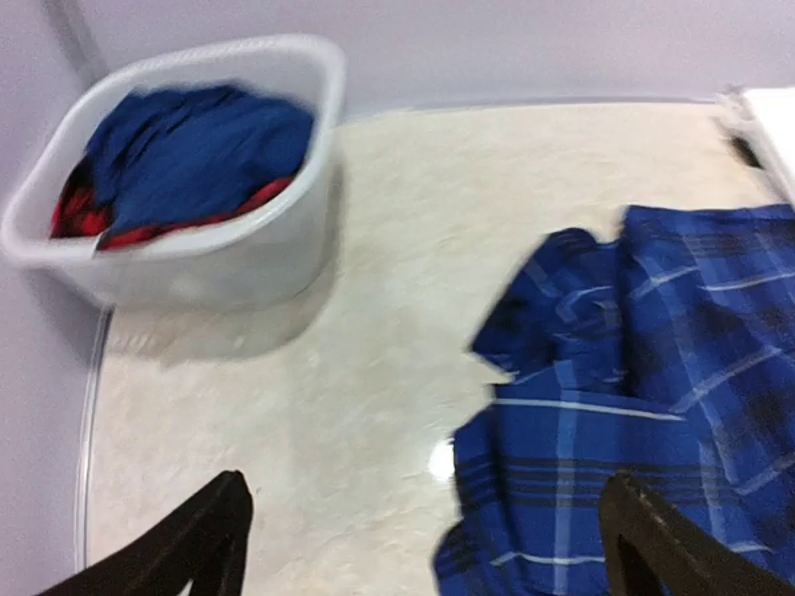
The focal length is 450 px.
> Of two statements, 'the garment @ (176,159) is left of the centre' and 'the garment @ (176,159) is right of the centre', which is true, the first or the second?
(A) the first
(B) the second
A
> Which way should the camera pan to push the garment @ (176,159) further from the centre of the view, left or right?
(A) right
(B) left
A
